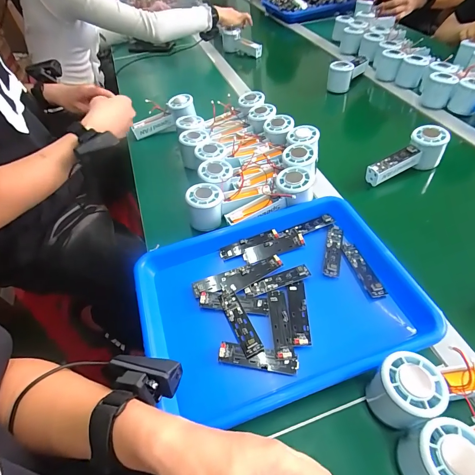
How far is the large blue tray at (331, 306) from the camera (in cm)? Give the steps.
Opposite edges: (158, 406), (445, 317)
Physical span ~ 39.4 cm
Apparent span = sqrt((445 - 158)**2 + (406 - 317)**2) = 300 px
Focal length ~ 310 px
Depth = focal length * physical span / apparent span = 310 * 39.4 / 300 = 40.7 cm
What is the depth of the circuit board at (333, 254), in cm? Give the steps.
Opposite edges: (336, 225), (330, 277)
Physical span ~ 7.7 cm
Apparent span = sqrt((336 - 330)**2 + (277 - 225)**2) = 52 px
Depth = focal length * physical span / apparent span = 310 * 7.7 / 52 = 45.9 cm
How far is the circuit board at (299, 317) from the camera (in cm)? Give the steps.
Opposite edges: (295, 282), (302, 346)
Physical span ~ 8.1 cm
Apparent span = sqrt((302 - 295)**2 + (346 - 282)**2) = 64 px
Depth = focal length * physical span / apparent span = 310 * 8.1 / 64 = 39.2 cm
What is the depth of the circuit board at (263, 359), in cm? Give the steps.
Opposite edges: (218, 351), (298, 366)
Physical span ~ 9.6 cm
Apparent span = sqrt((298 - 218)**2 + (366 - 351)**2) = 81 px
Depth = focal length * physical span / apparent span = 310 * 9.6 / 81 = 36.7 cm
